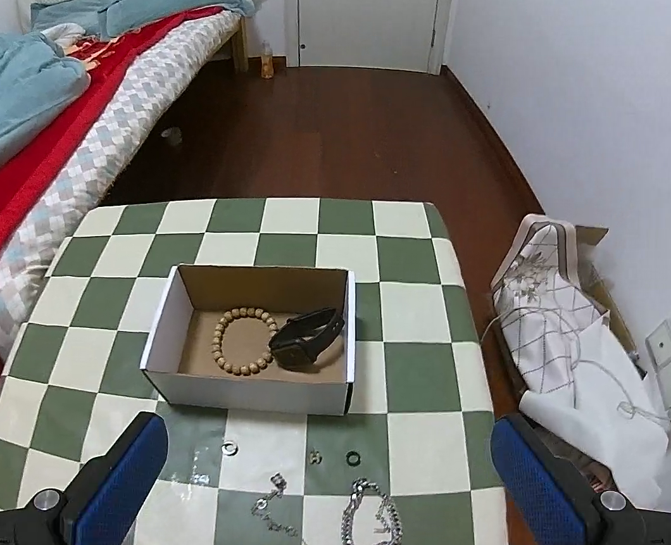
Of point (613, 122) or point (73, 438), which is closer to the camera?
point (73, 438)

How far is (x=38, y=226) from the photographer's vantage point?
1.663ft

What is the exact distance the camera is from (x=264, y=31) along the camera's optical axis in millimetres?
1959

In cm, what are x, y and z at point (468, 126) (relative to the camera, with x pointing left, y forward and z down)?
(-63.4, 171.8, -70.8)

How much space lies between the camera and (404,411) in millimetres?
357

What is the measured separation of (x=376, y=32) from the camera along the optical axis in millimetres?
1988

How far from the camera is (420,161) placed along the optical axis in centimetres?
147.4

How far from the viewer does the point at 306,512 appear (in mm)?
289

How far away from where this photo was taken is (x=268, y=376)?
37.6 centimetres

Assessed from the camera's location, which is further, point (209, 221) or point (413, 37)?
point (413, 37)

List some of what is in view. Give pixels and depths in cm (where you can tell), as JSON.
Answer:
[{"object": "cardboard box", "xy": [243, 390], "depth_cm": 31.5}, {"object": "dark ring", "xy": [352, 458]}, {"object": "black watch", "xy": [306, 346], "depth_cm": 35.8}, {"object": "wooden bead bracelet", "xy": [246, 343]}, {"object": "pale ring", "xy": [228, 449]}, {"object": "heavy silver chain bracelet", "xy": [371, 520]}]

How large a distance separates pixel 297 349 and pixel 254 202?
0.276 m

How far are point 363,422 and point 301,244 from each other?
24.3cm

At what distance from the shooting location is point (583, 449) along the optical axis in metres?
0.514

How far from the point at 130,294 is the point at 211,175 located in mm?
1028

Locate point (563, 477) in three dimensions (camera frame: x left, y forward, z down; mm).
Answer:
(-53, 69, 46)

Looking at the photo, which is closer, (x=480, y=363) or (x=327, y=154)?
(x=480, y=363)

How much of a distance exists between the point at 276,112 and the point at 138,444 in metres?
1.829
